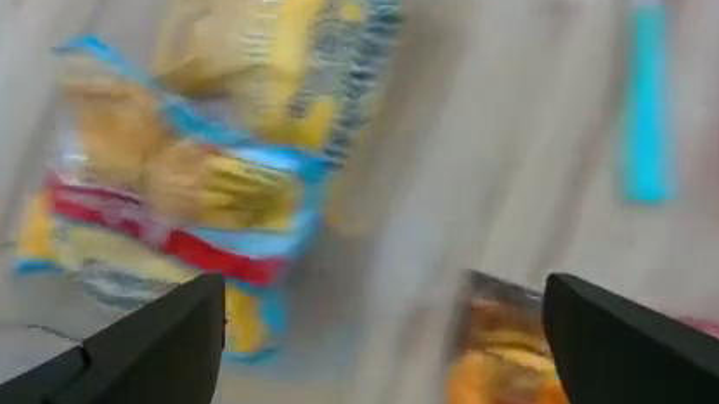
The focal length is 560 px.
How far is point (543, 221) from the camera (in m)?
0.30
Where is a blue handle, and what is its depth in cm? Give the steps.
Location: (647, 143)
Endpoints: (640, 8), (649, 204)
Size in pixels = sqrt((649 - 640)^2 + (204 - 8)^2) = 196 px
Real size: about 11.4 cm
Depth = focal length * real size / size in pixels = 560 * 11.4 / 196 = 32.6 cm
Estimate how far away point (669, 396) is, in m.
0.07
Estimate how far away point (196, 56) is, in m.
0.24
